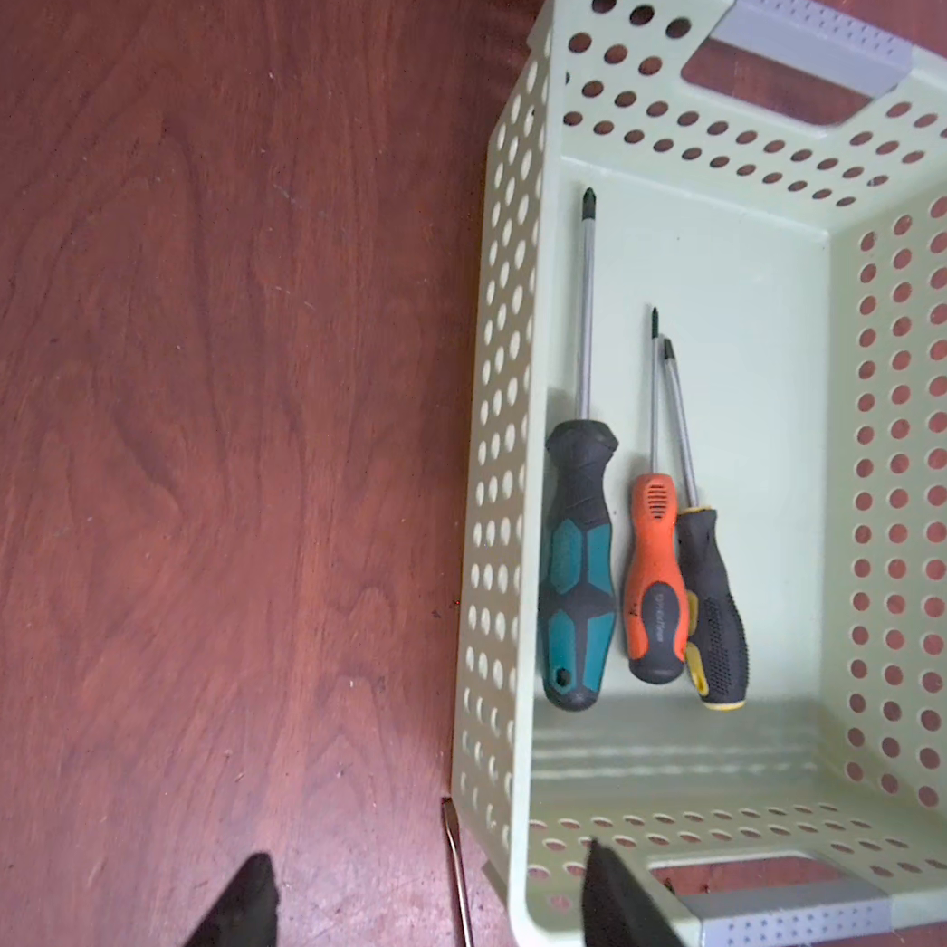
[request] hmm, the orange-and-black-handled screwdriver at <657, 625>... left of my hand or right?
A) left
B) right
[reply] B
[request] How far away along the pointing direction is the orange-and-black-handled screwdriver at <657, 625> from the gripper fingertips?
A) 148 centimeters
B) 68 centimeters
C) 15 centimeters
D) 32 centimeters
[reply] C
